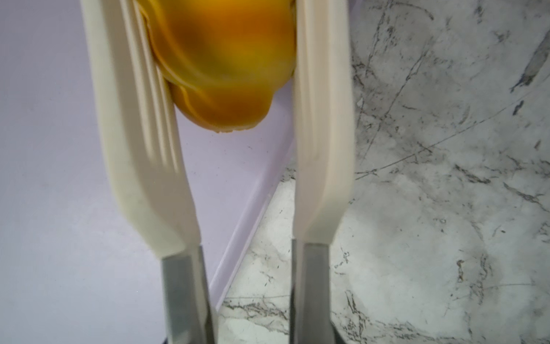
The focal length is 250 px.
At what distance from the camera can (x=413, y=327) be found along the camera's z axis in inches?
7.87

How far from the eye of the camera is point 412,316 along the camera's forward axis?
0.20 metres

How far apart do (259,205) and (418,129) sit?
10.9 centimetres

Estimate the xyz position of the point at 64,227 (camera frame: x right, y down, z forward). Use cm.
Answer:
(-12.5, 3.1, 13.6)

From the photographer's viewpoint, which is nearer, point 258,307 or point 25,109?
point 25,109

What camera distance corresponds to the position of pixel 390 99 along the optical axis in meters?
0.15

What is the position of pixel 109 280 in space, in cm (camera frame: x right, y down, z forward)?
(-10.6, 6.5, 14.9)

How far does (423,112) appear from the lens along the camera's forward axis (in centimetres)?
15.8

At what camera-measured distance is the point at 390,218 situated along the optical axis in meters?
0.17

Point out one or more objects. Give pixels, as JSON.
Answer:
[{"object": "striped roll", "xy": [219, 38]}]

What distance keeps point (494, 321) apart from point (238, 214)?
0.23 metres

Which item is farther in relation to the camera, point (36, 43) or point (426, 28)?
point (426, 28)

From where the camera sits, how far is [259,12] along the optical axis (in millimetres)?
64

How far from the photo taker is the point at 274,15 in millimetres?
66

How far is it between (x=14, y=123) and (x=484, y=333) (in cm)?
35.4

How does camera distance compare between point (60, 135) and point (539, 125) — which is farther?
point (539, 125)

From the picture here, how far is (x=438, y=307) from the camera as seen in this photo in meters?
0.20

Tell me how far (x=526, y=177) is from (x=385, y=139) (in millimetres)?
108
